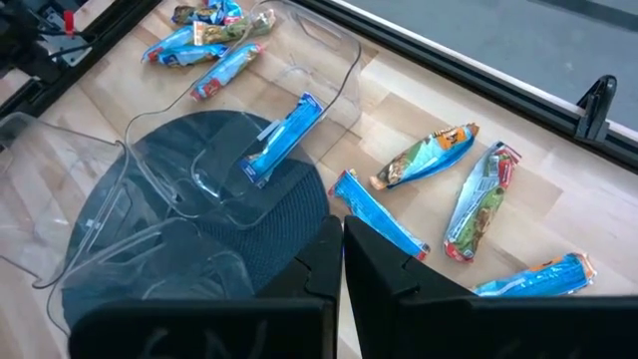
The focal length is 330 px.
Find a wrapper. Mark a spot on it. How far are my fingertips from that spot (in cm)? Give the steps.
Where the fingertips would meet: pixel (348, 234), depth ≈ 10.9 cm
Wrapper: pixel (485, 184), depth ≈ 33.6 cm
Forward = object depth - fingertip depth = 33.6 - 10.9 = 22.7 cm
Right of the fingertips ≈ 16.5 cm
Down from the fingertips ≈ -1.2 cm
Total distance = √(forward² + right² + down²) = √(22.7² + 16.5² + (-1.2)²) = 28.1 cm
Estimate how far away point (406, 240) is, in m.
0.332
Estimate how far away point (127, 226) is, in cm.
33.2
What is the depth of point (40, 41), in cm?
58.3
